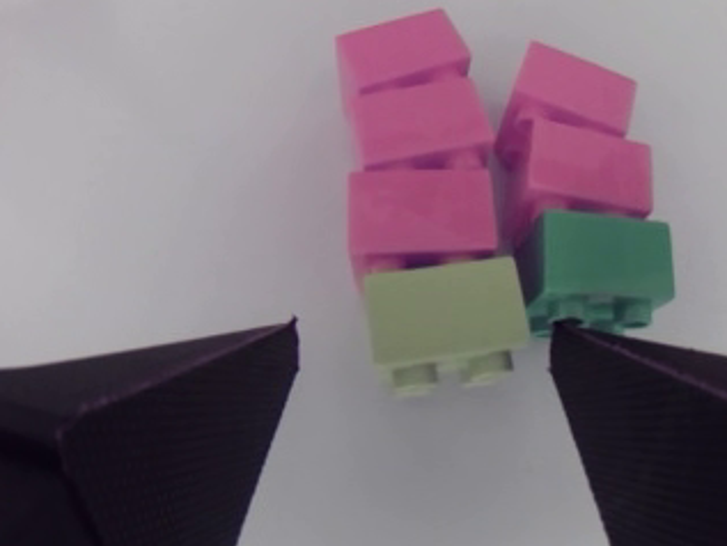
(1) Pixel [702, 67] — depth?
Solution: About 6.2 in.
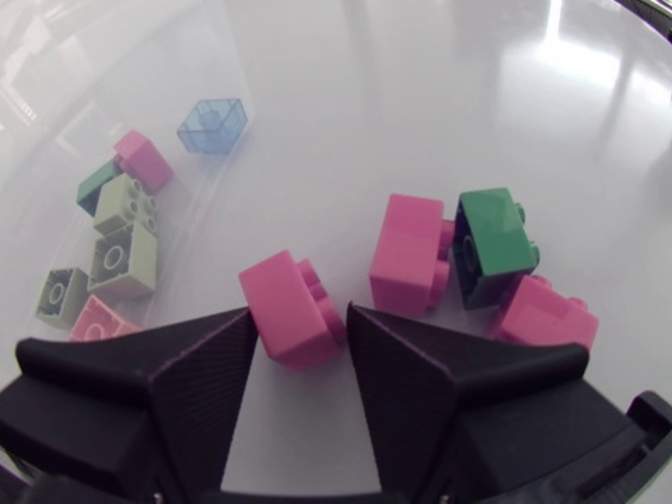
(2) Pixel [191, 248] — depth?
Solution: About 5.9 in.
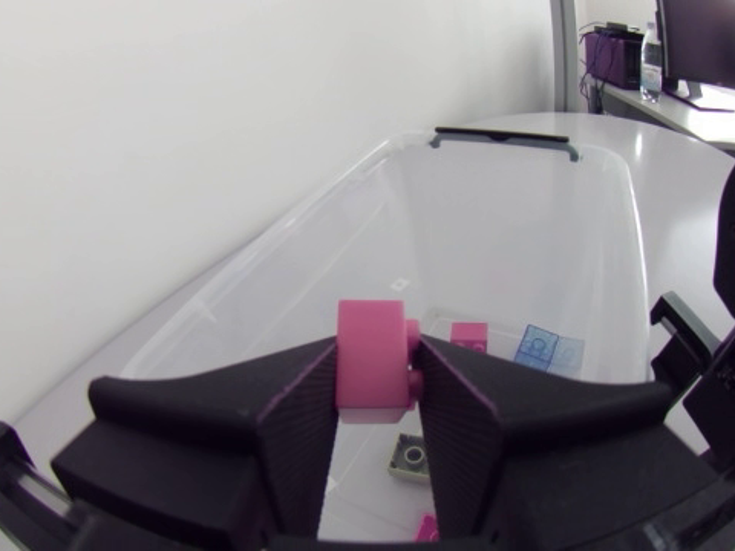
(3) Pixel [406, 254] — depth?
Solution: About 11.7 in.
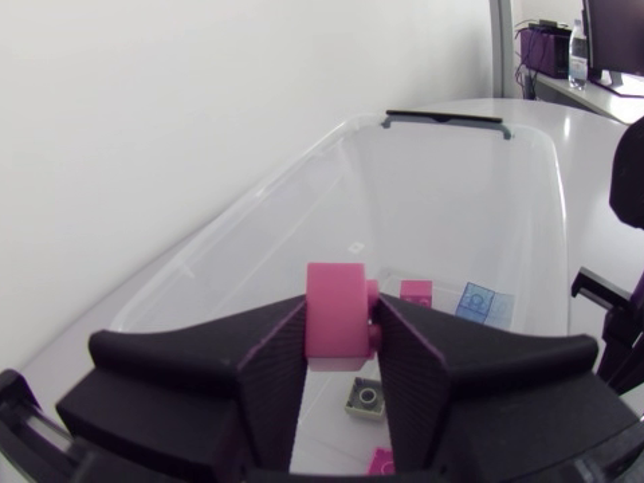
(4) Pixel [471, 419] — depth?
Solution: About 1.3 in.
